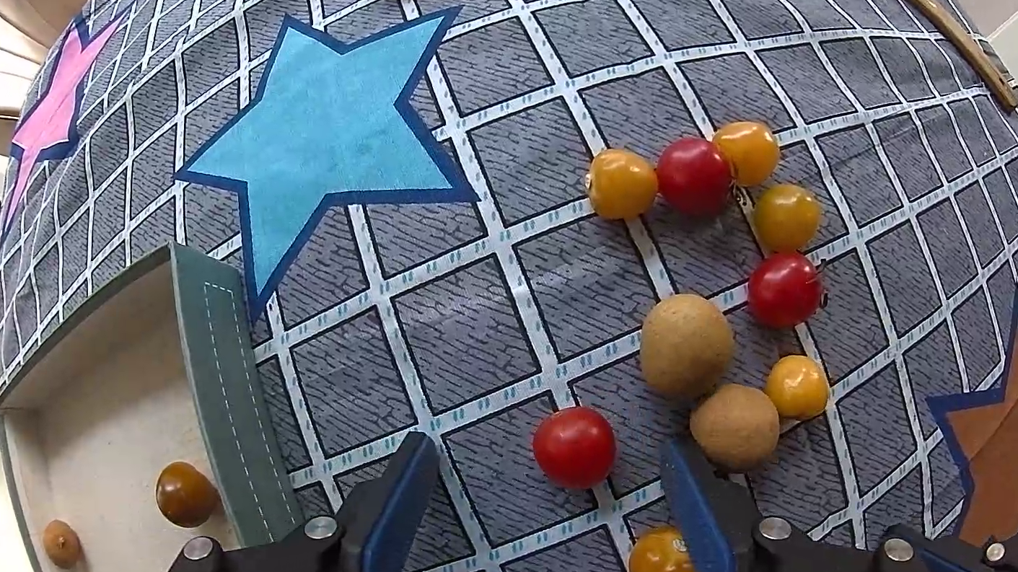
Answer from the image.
Sliding the round amber-yellow tomato at 797,384 toward the red tomato at 573,442? Push it left or right, as the camera sees it? Format: JSON Answer: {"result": "left"}
Which side of the round amber-yellow tomato at 797,384, right or left in the image, would need padding to protect it from a sideways knock against the red tomato at 573,442? Format: JSON Answer: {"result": "left"}
